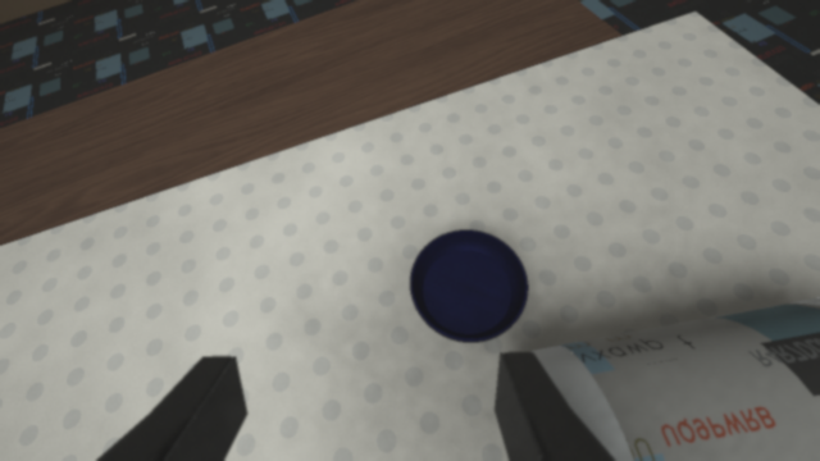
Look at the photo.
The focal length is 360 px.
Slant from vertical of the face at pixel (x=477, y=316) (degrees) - 90°
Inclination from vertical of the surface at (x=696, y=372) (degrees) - 61°
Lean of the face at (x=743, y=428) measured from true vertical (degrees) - 87°
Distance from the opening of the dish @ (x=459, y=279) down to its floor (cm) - 1.2 centimeters
